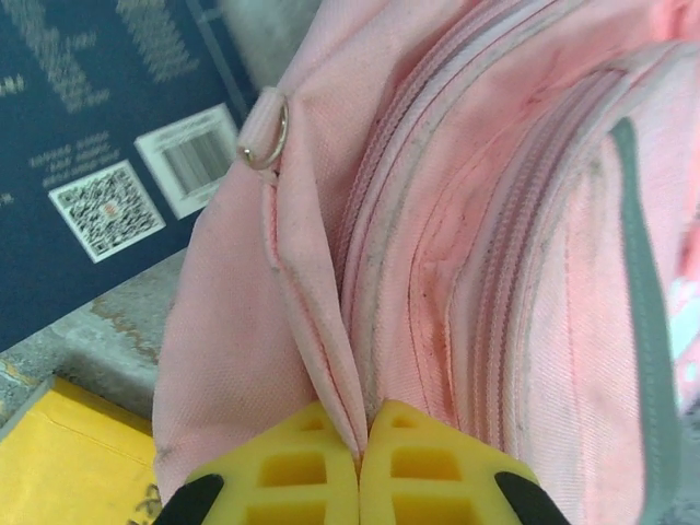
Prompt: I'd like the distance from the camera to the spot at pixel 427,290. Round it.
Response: 11cm.

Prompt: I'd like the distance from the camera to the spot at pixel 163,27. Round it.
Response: 14cm.

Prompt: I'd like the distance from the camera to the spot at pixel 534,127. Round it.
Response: 11cm.

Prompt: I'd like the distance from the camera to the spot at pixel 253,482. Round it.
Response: 6cm.

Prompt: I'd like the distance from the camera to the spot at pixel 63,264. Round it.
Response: 13cm.

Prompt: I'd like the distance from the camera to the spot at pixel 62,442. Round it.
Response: 14cm.

